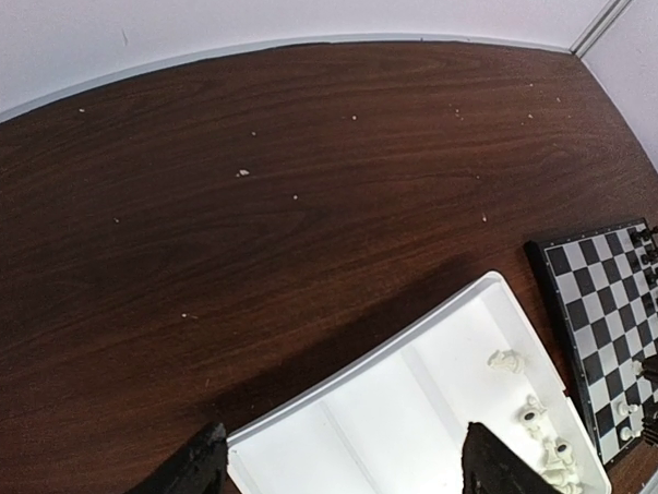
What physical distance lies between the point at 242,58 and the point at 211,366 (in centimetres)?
34.4

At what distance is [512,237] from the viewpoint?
36.7 centimetres

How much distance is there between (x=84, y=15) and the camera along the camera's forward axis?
279mm

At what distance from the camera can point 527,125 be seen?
1.469 ft

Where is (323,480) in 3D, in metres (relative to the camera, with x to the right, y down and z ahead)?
(-0.006, 0.181, 0.246)

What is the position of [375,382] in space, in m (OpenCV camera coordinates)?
(0.038, 0.110, 0.282)

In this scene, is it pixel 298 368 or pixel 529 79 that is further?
pixel 529 79

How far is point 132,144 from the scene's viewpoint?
12.78 inches

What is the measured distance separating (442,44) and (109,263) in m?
0.523

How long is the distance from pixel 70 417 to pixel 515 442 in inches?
15.40

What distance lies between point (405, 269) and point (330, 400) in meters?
0.134

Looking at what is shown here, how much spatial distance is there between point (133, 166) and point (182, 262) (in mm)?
115

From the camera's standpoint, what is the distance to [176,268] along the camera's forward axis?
28.9 centimetres

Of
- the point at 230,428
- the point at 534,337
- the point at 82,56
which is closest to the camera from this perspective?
the point at 230,428

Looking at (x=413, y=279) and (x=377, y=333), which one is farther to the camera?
(x=413, y=279)

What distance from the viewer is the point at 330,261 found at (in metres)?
0.318

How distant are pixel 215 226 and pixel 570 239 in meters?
0.383

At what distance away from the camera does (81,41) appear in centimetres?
30.4

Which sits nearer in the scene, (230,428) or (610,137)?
(230,428)

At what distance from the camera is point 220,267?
297mm

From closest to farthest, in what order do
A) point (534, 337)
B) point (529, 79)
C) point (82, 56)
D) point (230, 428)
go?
point (230, 428), point (534, 337), point (82, 56), point (529, 79)

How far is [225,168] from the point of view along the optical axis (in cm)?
33.3

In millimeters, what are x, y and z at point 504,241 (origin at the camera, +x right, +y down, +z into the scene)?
(188, -6, 362)
